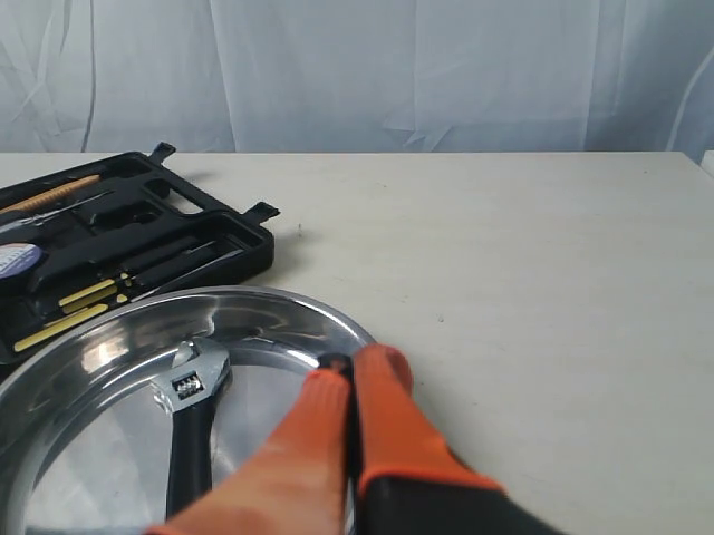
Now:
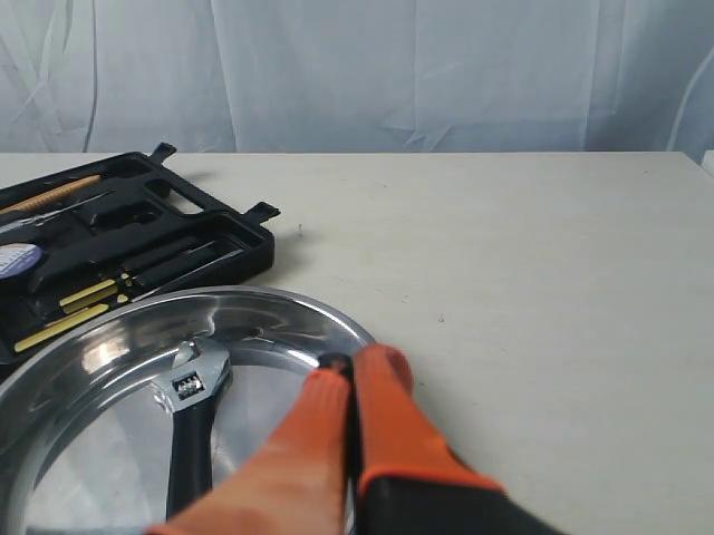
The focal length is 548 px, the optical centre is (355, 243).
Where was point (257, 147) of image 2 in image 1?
[256, 148]
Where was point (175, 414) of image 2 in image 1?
[175, 413]
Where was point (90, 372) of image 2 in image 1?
[90, 372]
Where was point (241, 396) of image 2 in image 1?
[241, 396]
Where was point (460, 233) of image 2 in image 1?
[460, 233]
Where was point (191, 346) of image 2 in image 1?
[190, 346]
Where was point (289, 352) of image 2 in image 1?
[289, 352]
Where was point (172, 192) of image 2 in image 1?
[172, 192]
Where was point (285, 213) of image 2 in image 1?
[284, 213]
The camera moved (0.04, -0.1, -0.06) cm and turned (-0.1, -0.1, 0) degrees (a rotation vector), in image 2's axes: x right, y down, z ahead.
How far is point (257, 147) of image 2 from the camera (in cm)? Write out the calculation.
Match in image 1: (256, 148)
Lens distortion: small
Without the rotation = (256, 148) rotated by (0.1, 0.1, 0) degrees = (257, 147)
Disparity in x = 257 - 257 = 0 px, too small to triangulate
Estimated depth ≈ 77.0 cm
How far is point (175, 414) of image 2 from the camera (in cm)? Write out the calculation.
Match in image 1: (175, 413)
Lens distortion: small
Without the rotation = (175, 413) rotated by (0.1, 0.1, 0) degrees = (176, 412)
Disparity in y = 412 - 414 = -2 px, too small to triangulate
Estimated depth ≈ 34.2 cm
